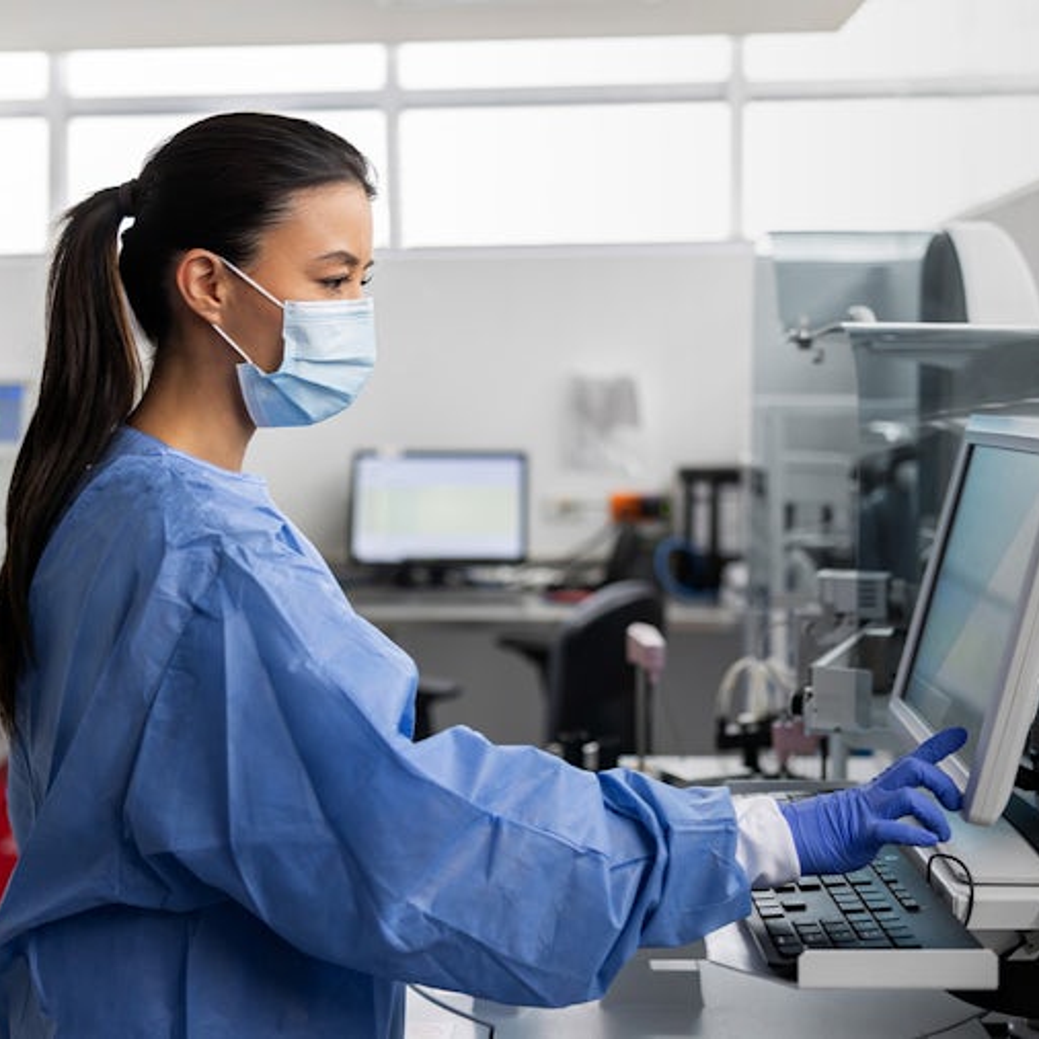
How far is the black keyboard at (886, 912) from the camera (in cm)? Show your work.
Edge pixels: (756, 948), (994, 951)
True span ≈ 19.5 cm
Span in the image = √((994 - 756)² + (951 - 948)²) = 238 px
Focal length ≈ 1500 px
Distance from the camera = focal length × true span / span in the image = 1500 × 19.5 / 238 = 122.9 cm
